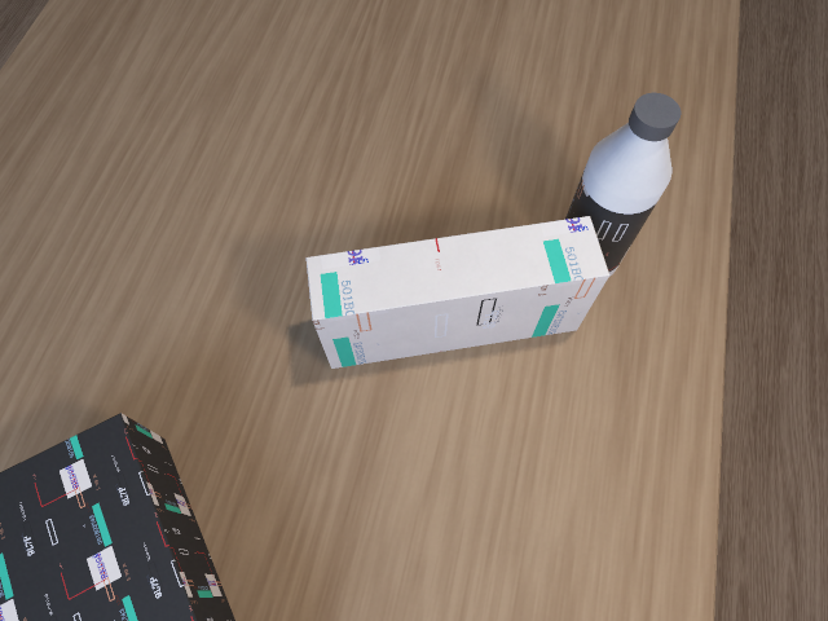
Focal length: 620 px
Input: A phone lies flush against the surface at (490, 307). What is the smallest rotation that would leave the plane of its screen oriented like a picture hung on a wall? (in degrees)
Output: about 0 degrees
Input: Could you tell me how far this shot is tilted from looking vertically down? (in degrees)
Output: about 25 degrees
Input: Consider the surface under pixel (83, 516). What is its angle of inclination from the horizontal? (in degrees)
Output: about 0 degrees
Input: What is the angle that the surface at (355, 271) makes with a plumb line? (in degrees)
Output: about 90 degrees
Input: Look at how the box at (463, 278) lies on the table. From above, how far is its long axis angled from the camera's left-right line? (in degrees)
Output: about 9 degrees
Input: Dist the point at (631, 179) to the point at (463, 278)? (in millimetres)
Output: about 137 mm
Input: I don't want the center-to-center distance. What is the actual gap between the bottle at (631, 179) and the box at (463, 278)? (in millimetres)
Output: about 7 mm
